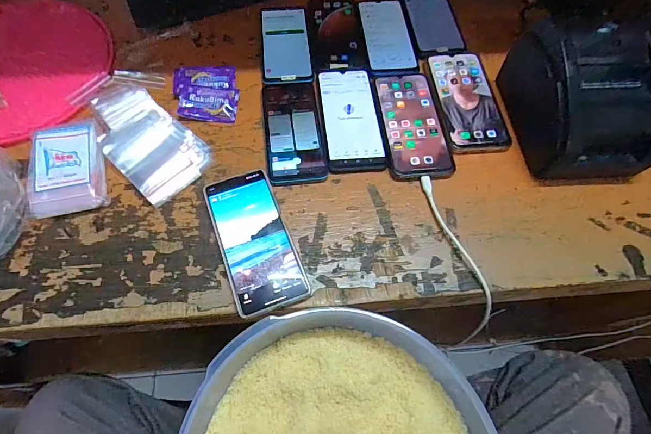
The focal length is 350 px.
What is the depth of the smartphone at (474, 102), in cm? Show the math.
Edge pixels: (457, 53), (486, 151)
Physical size across the view ≈ 14.1 cm
Size in pixels = √((486 − 457)² + (151 − 53)²) = 102 px
Distance = focal length × physical size ÷ size in pixels = 350 × 14.1 ÷ 102 = 48.4 cm
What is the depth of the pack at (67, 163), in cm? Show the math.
Edge pixels: (67, 124), (67, 214)
Physical size across the view ≈ 11.0 cm
Size in pixels = 214 − 124 = 90 px
Distance = focal length × physical size ÷ size in pixels = 350 × 11.0 ÷ 90 = 42.8 cm
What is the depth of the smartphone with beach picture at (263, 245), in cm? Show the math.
Edge pixels: (233, 176), (277, 308)
Physical size across the view ≈ 15.8 cm
Size in pixels = √((277 − 233)² + (308 − 176)²) = 139 px
Distance = focal length × physical size ÷ size in pixels = 350 × 15.8 ÷ 139 = 39.8 cm
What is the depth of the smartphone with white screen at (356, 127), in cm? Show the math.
Edge pixels: (345, 70), (359, 171)
Physical size across the view ≈ 13.9 cm
Size in pixels = √((359 − 345)² + (171 − 70)²) = 102 px
Distance = focal length × physical size ÷ size in pixels = 350 × 13.9 ÷ 102 = 47.7 cm
